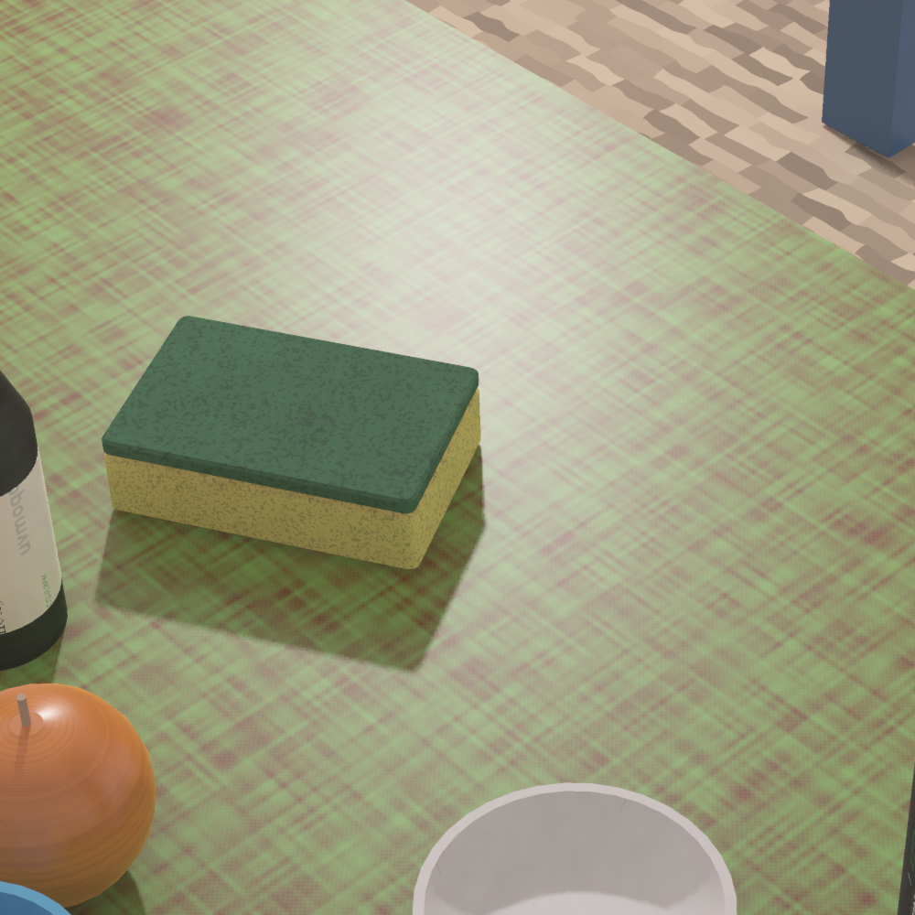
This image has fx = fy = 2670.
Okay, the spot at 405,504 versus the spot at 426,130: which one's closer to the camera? the spot at 405,504
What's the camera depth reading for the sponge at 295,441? 32.6 inches
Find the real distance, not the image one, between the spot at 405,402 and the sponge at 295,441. 1.5 inches
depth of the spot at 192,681 31.2 inches
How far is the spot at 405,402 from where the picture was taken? 33.1 inches
